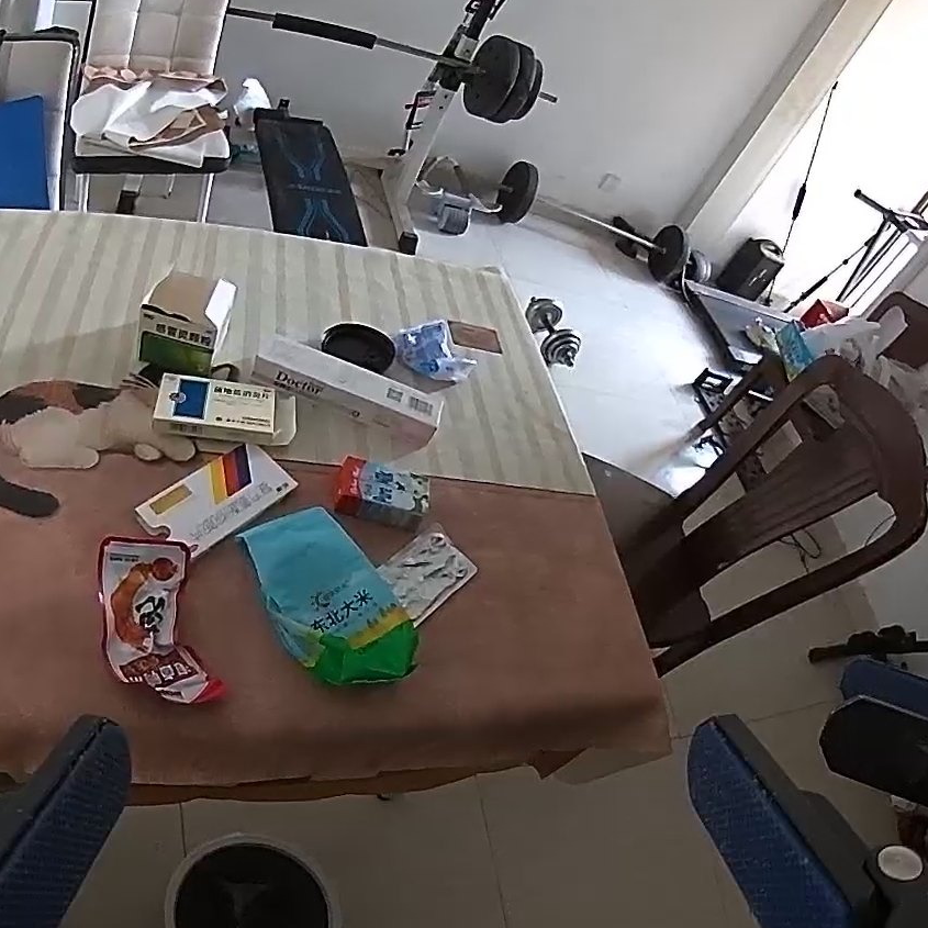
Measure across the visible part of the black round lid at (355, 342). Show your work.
True size ≈ 8.8 cm
Edges: (325, 332), (394, 357)
Size in pixels = sqrt((394 - 325)^2 + (357 - 332)^2) = 73 px
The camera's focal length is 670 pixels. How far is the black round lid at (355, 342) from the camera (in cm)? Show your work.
Distance from the camera = focal length * true size / size in pixels = 670 * 8.8 / 73 = 80.8 cm
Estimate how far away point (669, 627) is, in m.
1.221
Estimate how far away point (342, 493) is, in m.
0.634
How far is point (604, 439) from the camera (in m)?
2.084
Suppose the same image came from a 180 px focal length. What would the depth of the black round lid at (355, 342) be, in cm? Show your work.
Distance from the camera = focal length * true size / size in pixels = 180 * 8.8 / 73 = 21.7 cm
